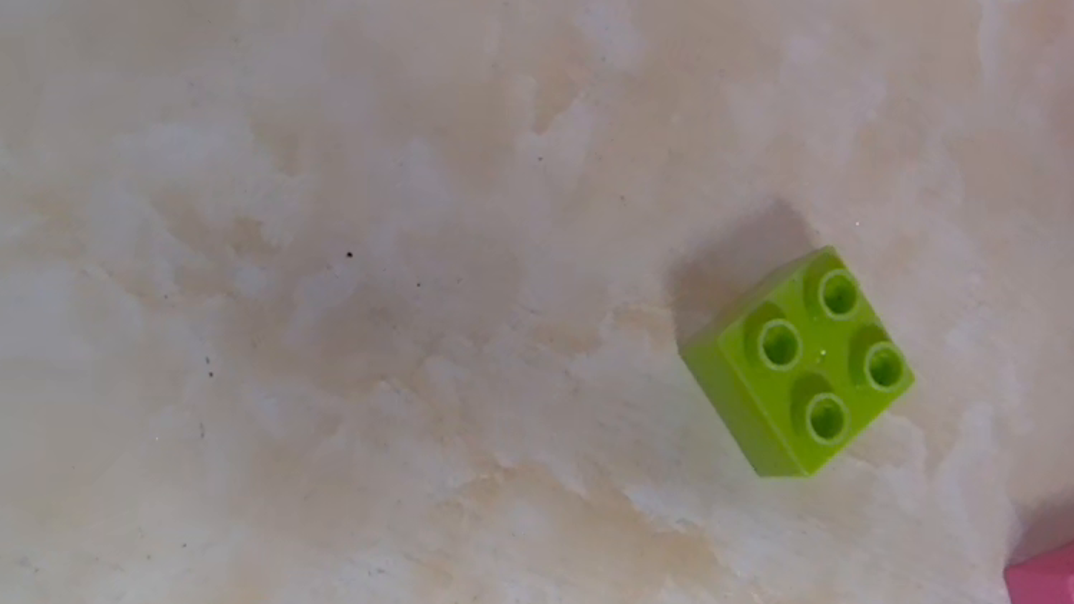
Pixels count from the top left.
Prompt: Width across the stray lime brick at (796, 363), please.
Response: 0.034 m.

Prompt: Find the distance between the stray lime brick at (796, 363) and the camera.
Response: 0.181 m.

